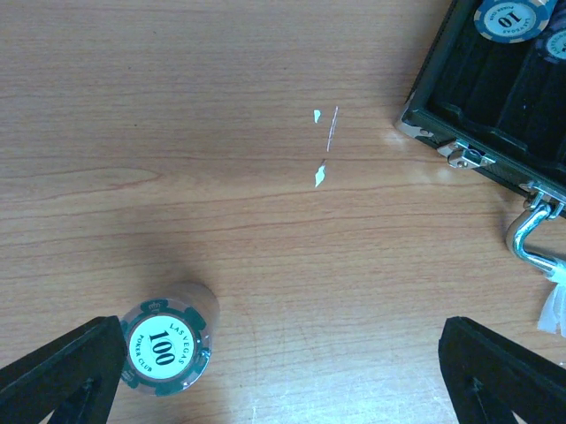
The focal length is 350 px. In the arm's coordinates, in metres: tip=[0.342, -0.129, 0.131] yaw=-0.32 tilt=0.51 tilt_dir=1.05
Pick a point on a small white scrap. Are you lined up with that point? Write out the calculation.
Small white scrap: at (319, 177)
Going straight down, the gripper lands at: (260, 282)
Offset right in the image ≈ 0.037 m
Offset up in the image ≈ 0.066 m
Image right, in the arm's axes = (cos(yaw), sin(yaw)) = (cos(-0.32), sin(-0.32)) = (0.949, -0.315)
Image up, in the arm's axes = (-sin(yaw), cos(yaw)) = (0.315, 0.949)
Move = offset right × image right + offset up × image up = 0.037 × (0.949, -0.315) + 0.066 × (0.315, 0.949) = (0.056, 0.051) m
New position = tip + move = (0.342, -0.129) + (0.056, 0.051) = (0.398, -0.078) m
Distance to move = √(0.056² + 0.051²) = 0.076 m
Lined up (within 0.02 m)? 0.076 ≥ 0.02, so no
